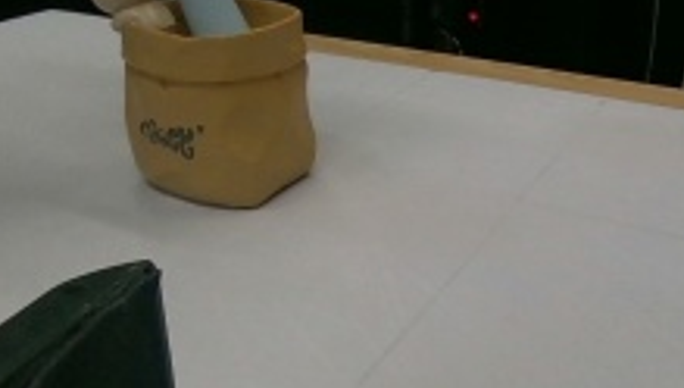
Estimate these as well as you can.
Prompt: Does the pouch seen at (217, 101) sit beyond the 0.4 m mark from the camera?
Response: nope

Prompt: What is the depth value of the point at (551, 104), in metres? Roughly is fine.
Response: 0.41 m

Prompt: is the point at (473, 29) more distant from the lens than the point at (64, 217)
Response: yep

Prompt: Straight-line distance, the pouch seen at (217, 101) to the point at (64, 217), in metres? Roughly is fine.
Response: 0.09 m

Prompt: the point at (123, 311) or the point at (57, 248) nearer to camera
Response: the point at (123, 311)

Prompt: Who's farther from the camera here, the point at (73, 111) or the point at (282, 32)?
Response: the point at (73, 111)

